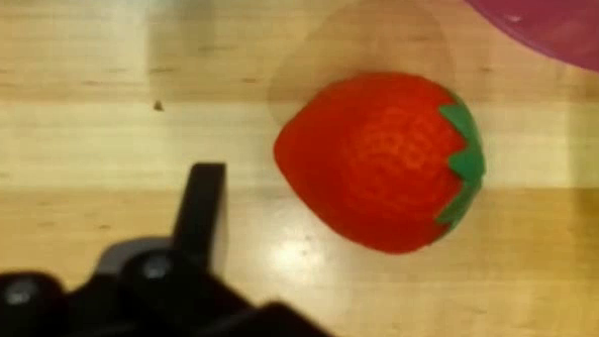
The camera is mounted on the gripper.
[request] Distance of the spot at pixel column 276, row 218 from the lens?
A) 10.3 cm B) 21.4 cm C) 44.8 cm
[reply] B
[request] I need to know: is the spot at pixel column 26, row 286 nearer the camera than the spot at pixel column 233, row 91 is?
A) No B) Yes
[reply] B
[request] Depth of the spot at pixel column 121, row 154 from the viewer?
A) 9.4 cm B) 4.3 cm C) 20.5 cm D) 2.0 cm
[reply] C
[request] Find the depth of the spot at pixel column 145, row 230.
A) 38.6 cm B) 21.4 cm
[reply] B
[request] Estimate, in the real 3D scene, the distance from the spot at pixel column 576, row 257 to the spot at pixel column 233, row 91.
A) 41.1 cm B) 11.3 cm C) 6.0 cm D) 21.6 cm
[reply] B
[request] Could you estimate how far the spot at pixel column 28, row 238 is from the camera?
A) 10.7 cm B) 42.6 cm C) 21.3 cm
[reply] C
